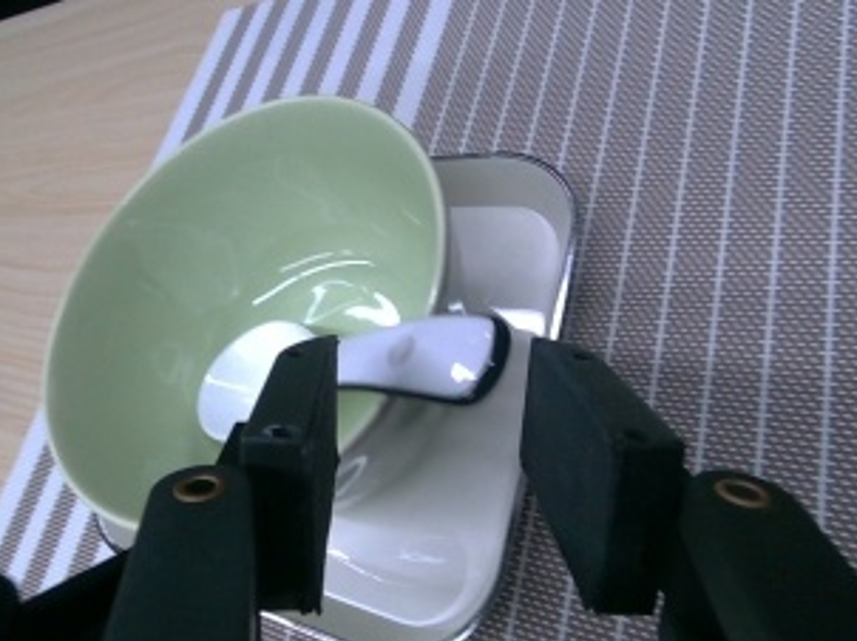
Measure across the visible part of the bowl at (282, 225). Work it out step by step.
Real span ≈ 12.0 cm
Edge pixels: (49, 418), (417, 147)
Span in the image = sqrt((417 - 49)^2 + (418 - 147)^2) = 457 px
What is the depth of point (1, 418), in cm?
29.2
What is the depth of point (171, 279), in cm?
20.0
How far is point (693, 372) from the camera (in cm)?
16.4
